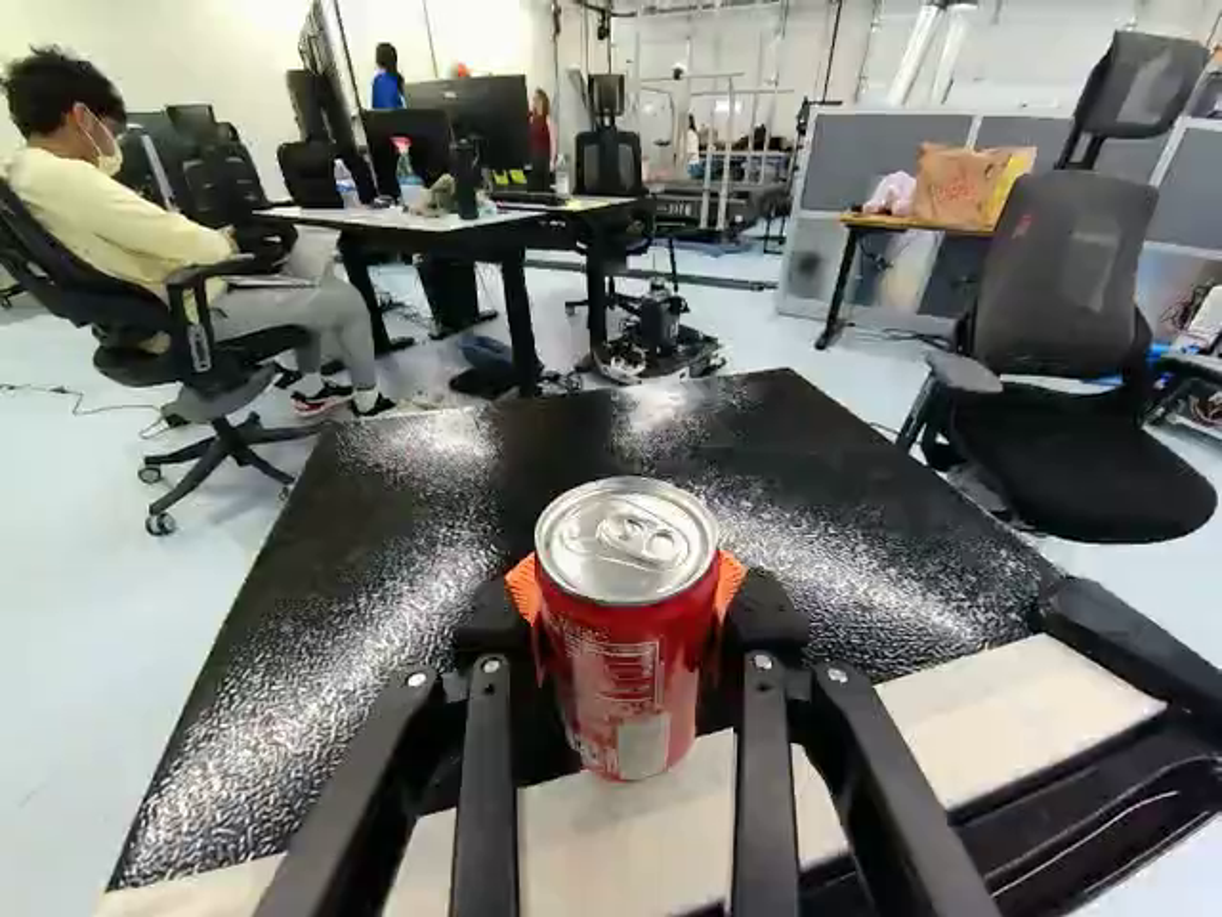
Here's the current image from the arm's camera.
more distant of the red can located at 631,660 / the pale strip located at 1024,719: the pale strip
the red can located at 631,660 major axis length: 4.2 inches
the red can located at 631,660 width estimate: 1.8 inches
